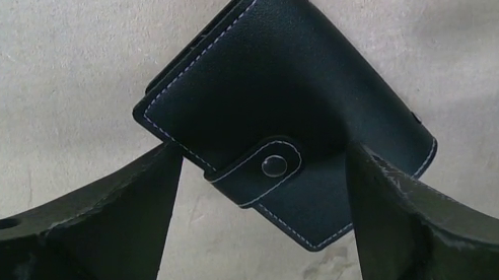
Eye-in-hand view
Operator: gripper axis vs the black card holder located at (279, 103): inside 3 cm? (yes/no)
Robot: Yes.
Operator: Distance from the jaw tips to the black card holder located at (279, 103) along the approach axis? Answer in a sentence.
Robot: For the fingertips to be even with the black card holder located at (279, 103), the arm must advance 12 mm.
